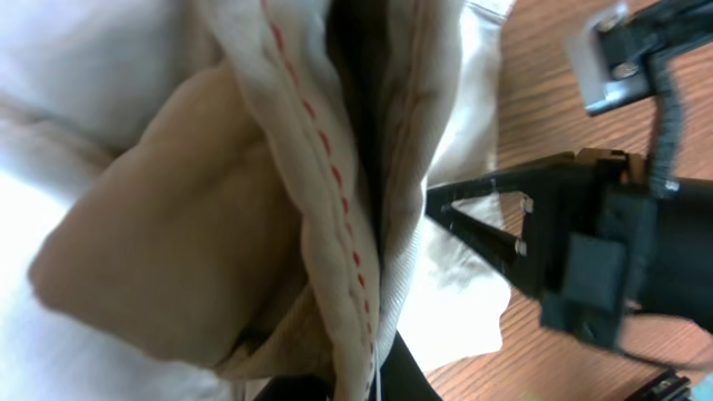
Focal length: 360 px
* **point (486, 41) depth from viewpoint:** 0.23 m
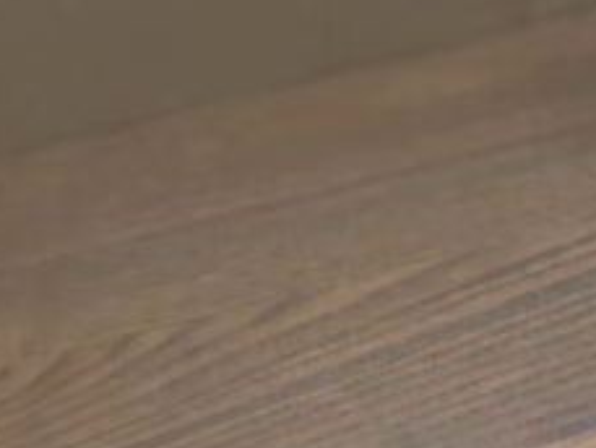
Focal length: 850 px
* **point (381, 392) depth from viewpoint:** 0.35 m
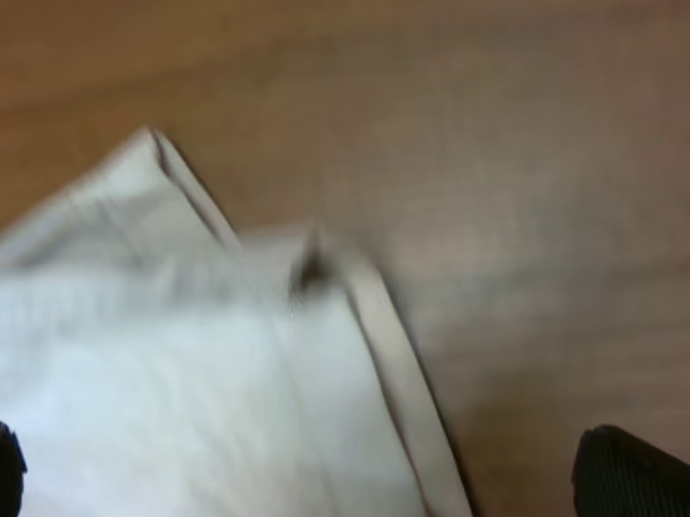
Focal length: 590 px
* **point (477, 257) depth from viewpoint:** 0.20 m
